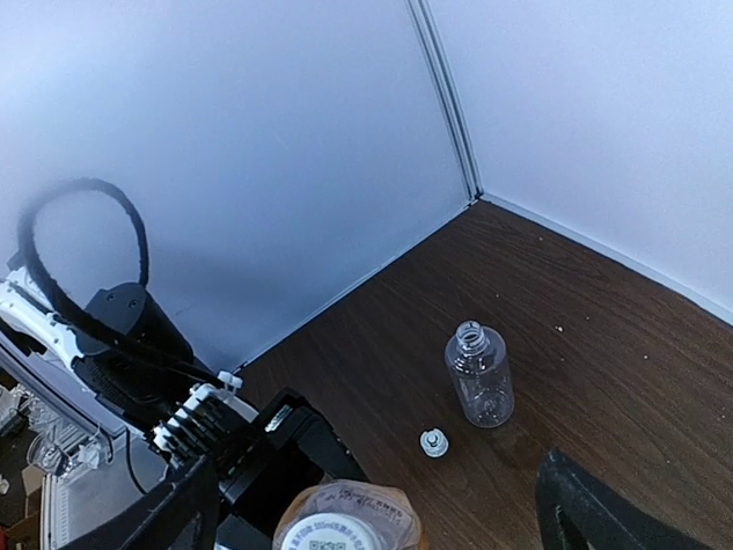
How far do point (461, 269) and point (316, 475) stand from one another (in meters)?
0.55

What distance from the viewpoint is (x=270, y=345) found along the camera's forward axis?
31.08 inches

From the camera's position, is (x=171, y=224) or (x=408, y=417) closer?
(x=408, y=417)

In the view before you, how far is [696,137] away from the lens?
0.35 meters

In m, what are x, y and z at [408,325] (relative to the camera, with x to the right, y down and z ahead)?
(0.070, 0.085, 0.654)

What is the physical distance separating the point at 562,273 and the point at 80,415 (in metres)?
0.96

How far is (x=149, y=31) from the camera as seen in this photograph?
450 millimetres

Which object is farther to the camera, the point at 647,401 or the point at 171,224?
the point at 171,224

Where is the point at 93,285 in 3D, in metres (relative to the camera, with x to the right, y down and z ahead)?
(-0.466, 0.018, 0.559)

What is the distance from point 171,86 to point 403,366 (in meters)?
0.57

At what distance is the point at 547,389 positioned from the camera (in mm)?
474

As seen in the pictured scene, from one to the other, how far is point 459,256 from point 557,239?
191 millimetres

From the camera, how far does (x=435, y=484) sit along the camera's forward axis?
0.44m

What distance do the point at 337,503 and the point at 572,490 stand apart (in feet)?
0.31

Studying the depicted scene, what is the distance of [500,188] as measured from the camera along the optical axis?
79.9 centimetres

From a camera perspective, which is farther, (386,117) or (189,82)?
(386,117)

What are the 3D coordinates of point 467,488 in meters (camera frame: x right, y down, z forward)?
(0.122, 0.260, 0.421)

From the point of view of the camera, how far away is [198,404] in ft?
0.47

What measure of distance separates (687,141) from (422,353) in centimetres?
49.7

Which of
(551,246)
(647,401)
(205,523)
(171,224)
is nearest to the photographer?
(205,523)

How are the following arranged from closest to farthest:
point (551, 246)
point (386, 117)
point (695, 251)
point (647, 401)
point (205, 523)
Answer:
point (205, 523), point (647, 401), point (695, 251), point (551, 246), point (386, 117)

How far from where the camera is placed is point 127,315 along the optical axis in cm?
19.1

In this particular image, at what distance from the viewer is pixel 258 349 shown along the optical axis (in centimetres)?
78.3
